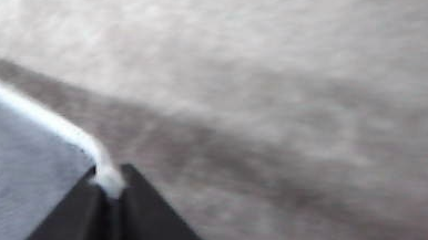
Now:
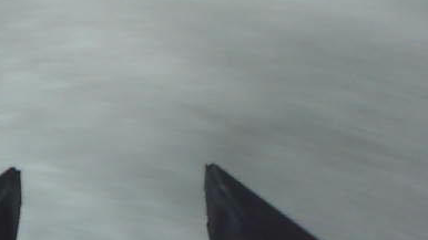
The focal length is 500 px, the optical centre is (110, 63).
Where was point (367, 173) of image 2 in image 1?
out of view
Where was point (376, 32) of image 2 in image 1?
out of view
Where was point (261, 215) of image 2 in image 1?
on the gripper
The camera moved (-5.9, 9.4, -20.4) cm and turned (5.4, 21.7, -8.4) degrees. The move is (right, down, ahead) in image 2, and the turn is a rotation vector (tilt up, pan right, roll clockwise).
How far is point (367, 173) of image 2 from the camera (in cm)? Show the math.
Same point in image 1: out of view, so can't triangulate
Depth: about 26.6 cm
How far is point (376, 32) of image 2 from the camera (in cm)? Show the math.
Same point in image 1: out of view, so can't triangulate
Depth: about 29.4 cm
